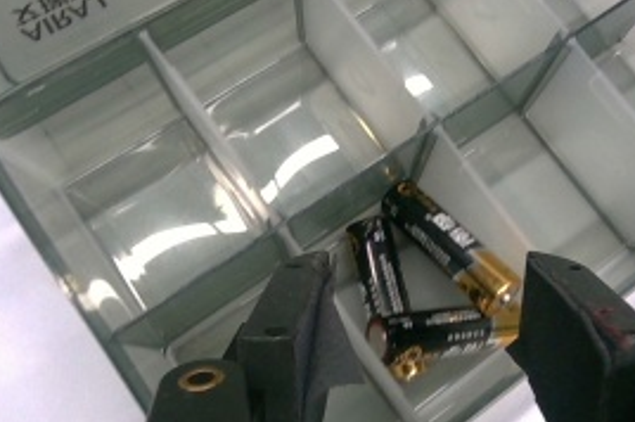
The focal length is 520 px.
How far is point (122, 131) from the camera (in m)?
0.168
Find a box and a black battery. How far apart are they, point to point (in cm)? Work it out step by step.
Box: pixel (185, 176), depth ≈ 16.8 cm
Black battery: pixel (370, 233), depth ≈ 15.5 cm
Gap across the image ≈ 6.4 cm
Depth gap = 16.8 - 15.5 = 1.3 cm
Total distance = √(gap across the image² + depth gap²) = √(6.4² + 1.3²) = 6.5 cm
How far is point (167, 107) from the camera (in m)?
0.172
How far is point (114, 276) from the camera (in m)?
0.160
